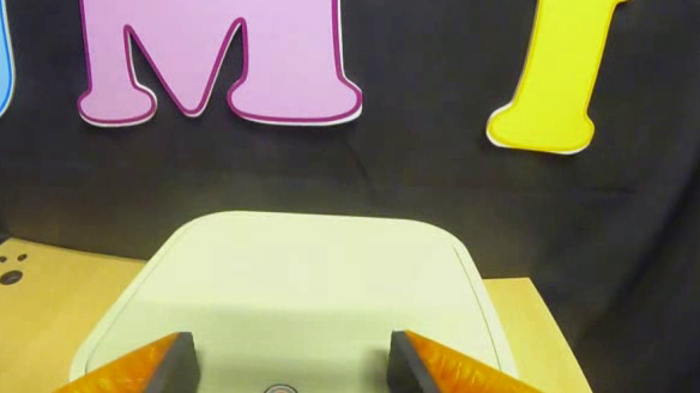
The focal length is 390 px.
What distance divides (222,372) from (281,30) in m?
0.36

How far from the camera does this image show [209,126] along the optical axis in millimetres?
430

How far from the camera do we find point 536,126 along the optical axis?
43.9cm

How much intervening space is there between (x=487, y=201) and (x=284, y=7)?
1.244 ft

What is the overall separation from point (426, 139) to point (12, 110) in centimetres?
58.6

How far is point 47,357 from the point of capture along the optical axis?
388 millimetres

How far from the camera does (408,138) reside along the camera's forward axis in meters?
0.45

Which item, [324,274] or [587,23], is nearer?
[324,274]

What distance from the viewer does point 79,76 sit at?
0.38 m

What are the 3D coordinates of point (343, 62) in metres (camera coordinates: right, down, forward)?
(-0.003, -0.163, 0.394)

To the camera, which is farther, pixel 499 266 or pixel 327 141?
pixel 499 266

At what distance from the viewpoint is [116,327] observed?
0.16m

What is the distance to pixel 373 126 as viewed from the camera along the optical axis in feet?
1.45

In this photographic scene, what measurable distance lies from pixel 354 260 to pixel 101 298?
0.54m

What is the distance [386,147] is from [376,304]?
29.4 centimetres

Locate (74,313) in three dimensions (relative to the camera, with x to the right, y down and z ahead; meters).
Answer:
(-0.444, 0.227, 0.492)

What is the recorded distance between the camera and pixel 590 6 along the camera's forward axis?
338 millimetres

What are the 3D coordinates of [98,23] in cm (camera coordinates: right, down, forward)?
(-28.3, -23.2, 33.6)

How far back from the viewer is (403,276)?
227 millimetres

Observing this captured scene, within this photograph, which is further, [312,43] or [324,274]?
[312,43]

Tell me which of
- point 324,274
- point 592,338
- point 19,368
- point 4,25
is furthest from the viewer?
point 592,338

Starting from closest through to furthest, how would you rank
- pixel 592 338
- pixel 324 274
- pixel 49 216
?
pixel 324 274 < pixel 49 216 < pixel 592 338

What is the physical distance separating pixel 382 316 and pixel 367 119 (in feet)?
0.98
